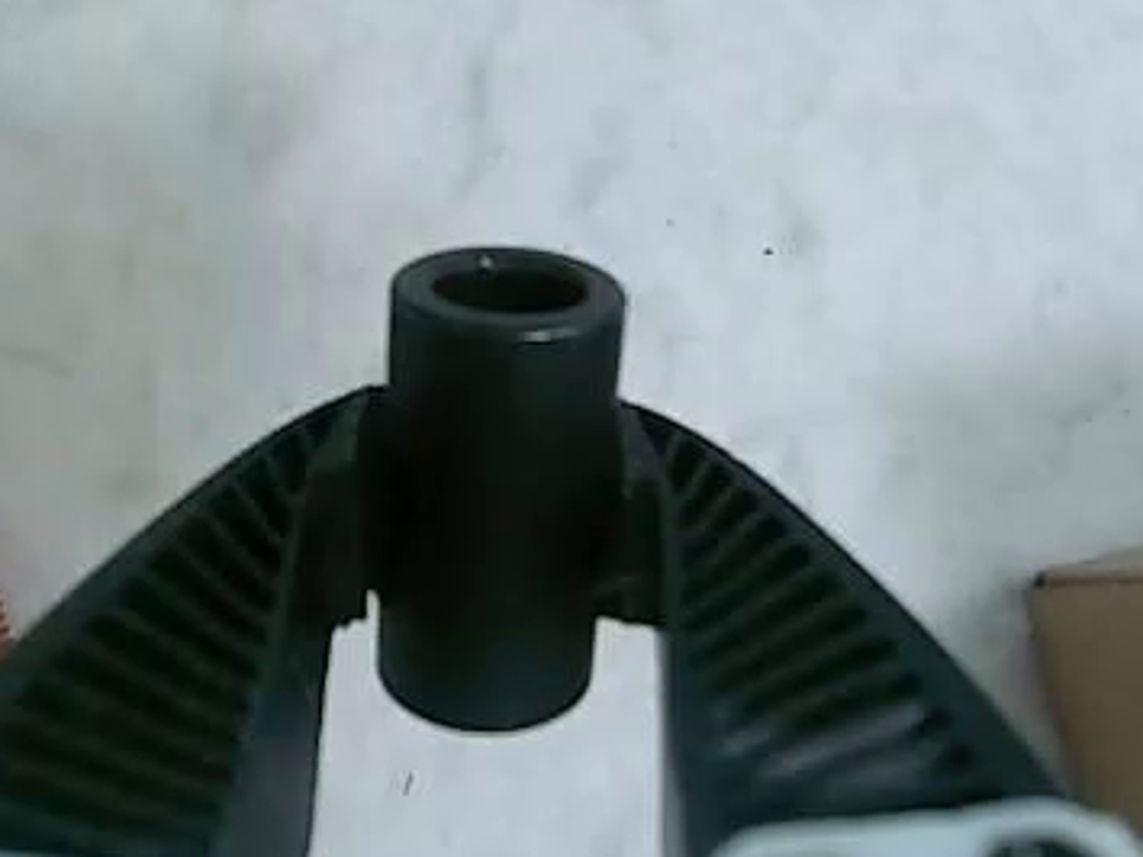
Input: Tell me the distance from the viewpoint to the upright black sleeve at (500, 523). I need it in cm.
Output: 12.1 cm
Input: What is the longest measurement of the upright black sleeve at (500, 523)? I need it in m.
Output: 0.042 m
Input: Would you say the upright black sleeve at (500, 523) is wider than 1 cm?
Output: yes
